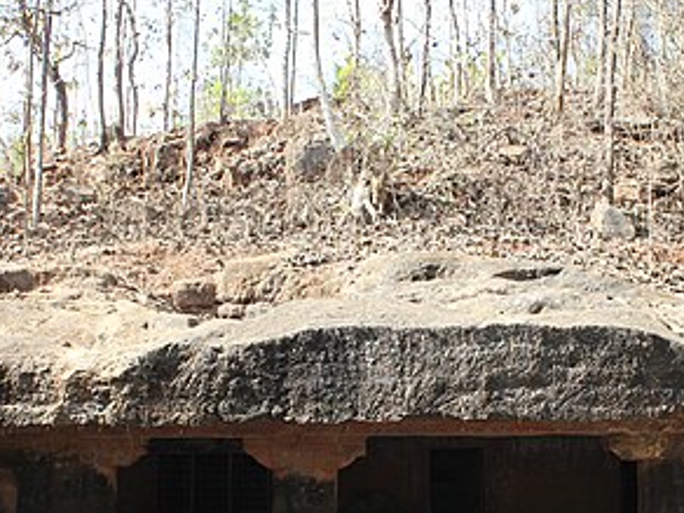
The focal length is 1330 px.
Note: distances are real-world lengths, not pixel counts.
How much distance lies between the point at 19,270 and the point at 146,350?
419 cm

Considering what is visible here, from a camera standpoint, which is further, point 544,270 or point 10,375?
point 544,270

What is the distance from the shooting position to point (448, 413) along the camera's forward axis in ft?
37.1

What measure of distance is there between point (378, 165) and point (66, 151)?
908 cm

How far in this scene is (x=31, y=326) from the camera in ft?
42.3

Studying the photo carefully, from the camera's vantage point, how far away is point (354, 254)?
16478 mm

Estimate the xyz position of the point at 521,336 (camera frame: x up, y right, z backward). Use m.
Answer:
(-0.68, 1.54, -11.35)

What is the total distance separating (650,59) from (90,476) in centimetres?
1543

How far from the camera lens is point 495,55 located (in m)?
26.0

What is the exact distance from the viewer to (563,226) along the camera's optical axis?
18529 millimetres

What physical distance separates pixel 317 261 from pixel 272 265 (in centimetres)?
56

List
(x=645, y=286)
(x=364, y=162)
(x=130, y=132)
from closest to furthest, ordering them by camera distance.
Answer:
1. (x=645, y=286)
2. (x=364, y=162)
3. (x=130, y=132)

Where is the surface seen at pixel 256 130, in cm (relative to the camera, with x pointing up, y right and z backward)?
(229, -154, -2467)

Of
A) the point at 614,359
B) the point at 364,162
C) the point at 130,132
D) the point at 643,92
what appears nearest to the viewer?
the point at 614,359

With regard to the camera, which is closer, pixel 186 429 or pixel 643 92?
pixel 186 429

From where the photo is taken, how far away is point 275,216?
790 inches

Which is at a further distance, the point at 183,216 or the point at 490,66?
the point at 490,66

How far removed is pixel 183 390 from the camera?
11556 millimetres

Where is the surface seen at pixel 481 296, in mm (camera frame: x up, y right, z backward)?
(-377, 1327, -12630)

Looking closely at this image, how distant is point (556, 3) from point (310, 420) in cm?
1377

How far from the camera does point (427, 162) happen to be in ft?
69.4

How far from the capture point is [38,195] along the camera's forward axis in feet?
67.9

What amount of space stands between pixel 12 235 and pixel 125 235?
208 centimetres
